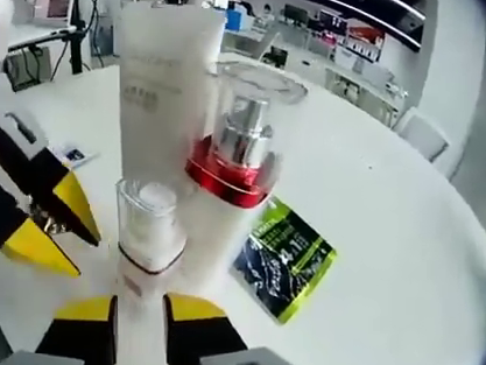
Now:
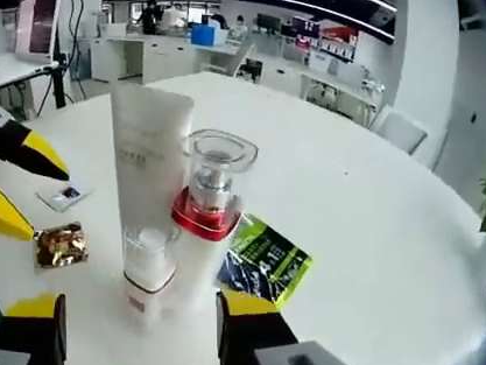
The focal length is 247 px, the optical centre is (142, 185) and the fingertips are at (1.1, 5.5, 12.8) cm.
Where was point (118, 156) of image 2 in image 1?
[123, 98]
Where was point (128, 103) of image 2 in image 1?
[140, 22]
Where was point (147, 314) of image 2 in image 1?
[144, 298]
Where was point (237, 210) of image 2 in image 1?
[274, 173]
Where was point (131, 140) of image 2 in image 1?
[140, 73]
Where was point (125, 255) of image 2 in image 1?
[121, 221]
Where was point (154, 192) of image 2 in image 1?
[165, 138]
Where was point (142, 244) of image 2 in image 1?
[143, 202]
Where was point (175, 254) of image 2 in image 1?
[187, 223]
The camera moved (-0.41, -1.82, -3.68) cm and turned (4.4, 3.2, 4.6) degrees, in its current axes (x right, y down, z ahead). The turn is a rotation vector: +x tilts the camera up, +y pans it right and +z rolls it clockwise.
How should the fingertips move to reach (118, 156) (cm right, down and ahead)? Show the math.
Same point in image 1: (123, 98)
Lens distortion: too large to triangulate
Depth ≈ 16.5 cm
Right of the camera = (x − centre x) × depth ÷ focal length = (118 − 142) × 16.5 ÷ 247 = -1.6 cm
Down from the camera = (y − centre y) × depth ÷ focal length = (156 − 185) × 16.5 ÷ 247 = -1.9 cm
Offset = (right, down, depth) − fingertips = (-1.6, -1.9, 16.5) − (1.1, 5.5, 12.8) = (-2.7, -7.4, 3.7) cm
If I closed now, would that point be between the fingertips? no
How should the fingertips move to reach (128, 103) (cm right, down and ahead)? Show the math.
Same point in image 1: (140, 22)
Lens distortion: too large to triangulate
Depth ≈ 14.1 cm
Right of the camera ≈ -0.8 cm
Down from the camera ≈ -4.9 cm
Offset = (right, down, depth) − fingertips = (-0.8, -4.9, 14.1) − (1.1, 5.5, 12.8) = (-1.9, -10.4, 1.3) cm
If I closed now, would that point be between the fingertips? no
